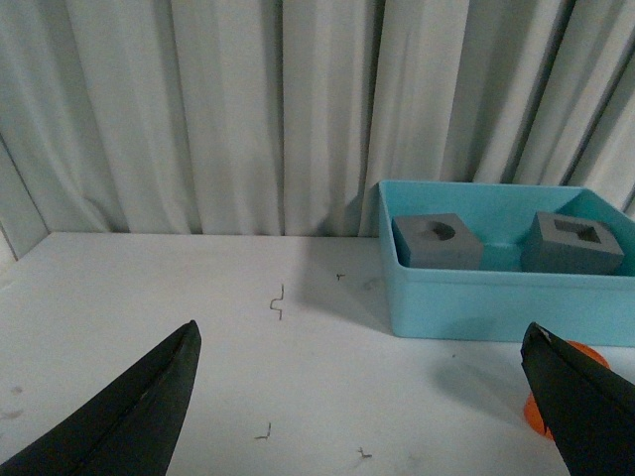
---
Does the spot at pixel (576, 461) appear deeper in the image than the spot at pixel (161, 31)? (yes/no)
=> no
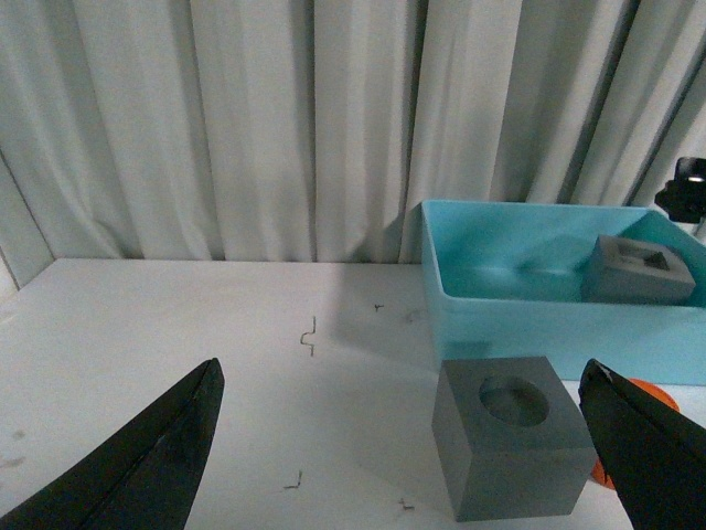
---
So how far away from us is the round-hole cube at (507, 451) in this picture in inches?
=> approx. 11.4 inches
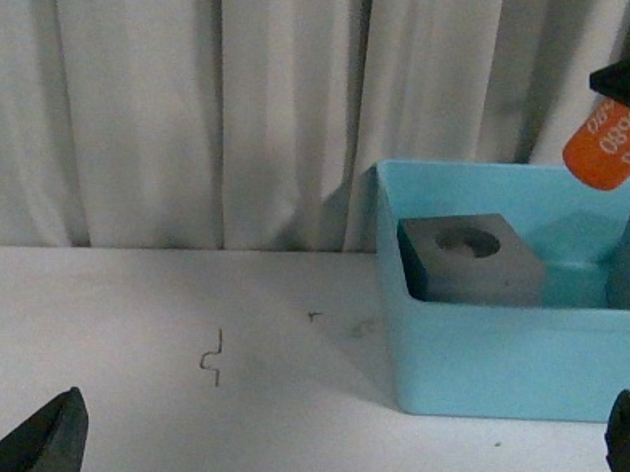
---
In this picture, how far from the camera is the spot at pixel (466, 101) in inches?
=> approx. 22.8 inches
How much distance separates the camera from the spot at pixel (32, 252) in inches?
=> approx. 24.8 inches
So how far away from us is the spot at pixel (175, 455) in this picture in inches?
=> approx. 16.5 inches
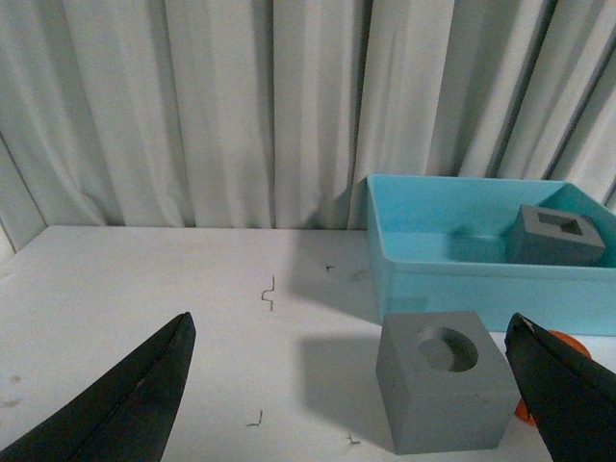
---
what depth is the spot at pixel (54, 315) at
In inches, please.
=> approx. 18.7 inches
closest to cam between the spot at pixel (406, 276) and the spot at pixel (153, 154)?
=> the spot at pixel (406, 276)
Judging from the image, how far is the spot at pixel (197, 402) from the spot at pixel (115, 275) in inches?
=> approx. 10.1 inches
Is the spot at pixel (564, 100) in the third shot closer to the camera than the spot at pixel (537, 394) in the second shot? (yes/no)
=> no
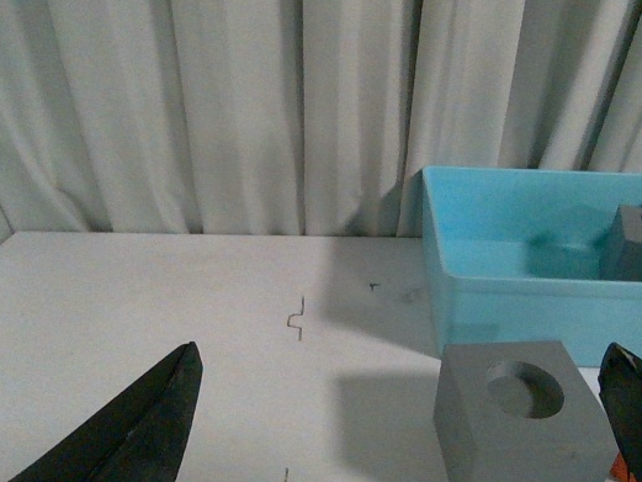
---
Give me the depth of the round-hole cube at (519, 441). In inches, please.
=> approx. 11.2 inches
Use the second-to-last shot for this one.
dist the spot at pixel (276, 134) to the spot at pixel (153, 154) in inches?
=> approx. 7.3 inches
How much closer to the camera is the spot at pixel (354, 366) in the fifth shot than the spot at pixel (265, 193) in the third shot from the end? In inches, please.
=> 6.2 inches
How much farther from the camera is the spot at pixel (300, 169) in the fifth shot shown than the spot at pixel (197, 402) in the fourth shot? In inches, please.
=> 9.2 inches
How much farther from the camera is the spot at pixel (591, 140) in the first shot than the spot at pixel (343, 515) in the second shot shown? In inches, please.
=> 9.3 inches
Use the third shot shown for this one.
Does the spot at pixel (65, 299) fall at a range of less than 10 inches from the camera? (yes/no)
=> no
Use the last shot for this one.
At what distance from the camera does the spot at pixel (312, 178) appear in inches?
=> approx. 23.7 inches
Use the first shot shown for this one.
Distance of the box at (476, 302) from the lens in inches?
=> approx. 16.6 inches
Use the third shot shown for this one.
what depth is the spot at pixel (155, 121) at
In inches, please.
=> approx. 22.2 inches
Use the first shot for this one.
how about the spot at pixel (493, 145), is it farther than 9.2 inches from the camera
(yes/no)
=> yes
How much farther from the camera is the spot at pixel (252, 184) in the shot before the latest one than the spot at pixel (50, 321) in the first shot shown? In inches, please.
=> 4.7 inches
